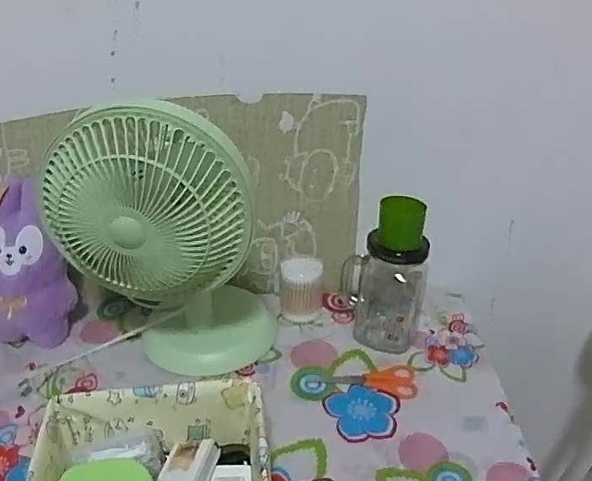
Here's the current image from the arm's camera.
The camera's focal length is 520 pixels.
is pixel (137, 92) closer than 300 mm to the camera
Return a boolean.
false
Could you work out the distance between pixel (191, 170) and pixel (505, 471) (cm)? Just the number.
42.0
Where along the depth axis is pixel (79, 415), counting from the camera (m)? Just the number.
0.432
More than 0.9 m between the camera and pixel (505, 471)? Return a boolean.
false
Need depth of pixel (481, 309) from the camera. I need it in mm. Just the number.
786
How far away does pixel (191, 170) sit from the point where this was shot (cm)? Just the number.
43.3
